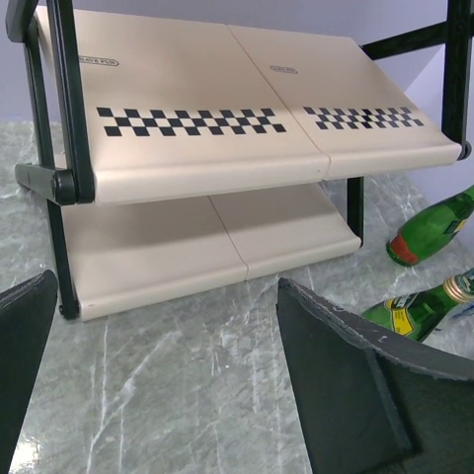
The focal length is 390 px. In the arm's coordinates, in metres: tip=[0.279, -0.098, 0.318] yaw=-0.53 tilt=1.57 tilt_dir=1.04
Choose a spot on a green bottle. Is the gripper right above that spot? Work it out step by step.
Green bottle: pixel (413, 315)
Going straight down, the gripper lands at: (88, 447)
Gap right in the picture ≈ 0.323 m
Gap up in the picture ≈ 0.129 m
Picture right, in the arm's axes = (cos(yaw), sin(yaw)) = (cos(-0.53), sin(-0.53)) = (0.863, -0.506)
Picture up, in the arm's axes = (-sin(yaw), cos(yaw)) = (0.506, 0.863)
Move = gap right × picture right + gap up × picture up = 0.323 × (0.863, -0.506) + 0.129 × (0.506, 0.863) = (0.344, -0.052) m
Goal = tip + move = (0.279, -0.098) + (0.344, -0.052) = (0.623, -0.150) m
Distance to move = √(0.344² + (-0.052)²) = 0.348 m
Lined up (within 0.02 m)? 0.348 ≥ 0.02, so no
